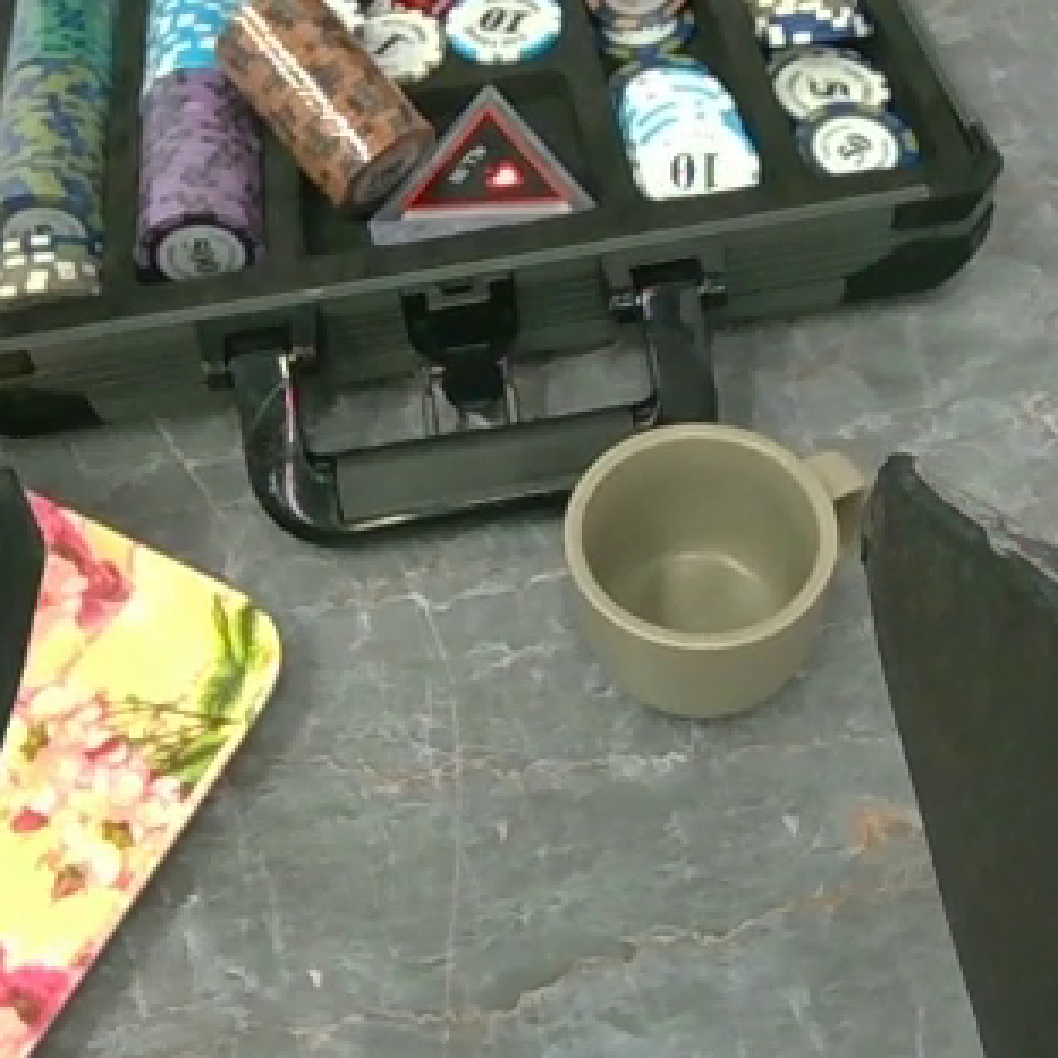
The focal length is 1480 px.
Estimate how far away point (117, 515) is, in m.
0.45
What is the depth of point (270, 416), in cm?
42.7
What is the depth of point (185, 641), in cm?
41.7
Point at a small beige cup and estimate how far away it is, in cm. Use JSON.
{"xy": [716, 522], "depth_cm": 39.9}
